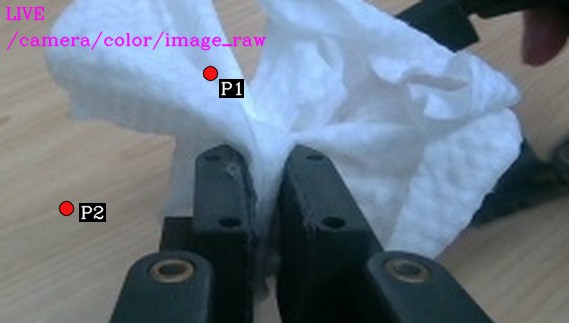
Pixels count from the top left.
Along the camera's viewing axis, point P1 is 0.100 m out.
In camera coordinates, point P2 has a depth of 0.209 m.
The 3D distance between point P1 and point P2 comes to 0.139 m.
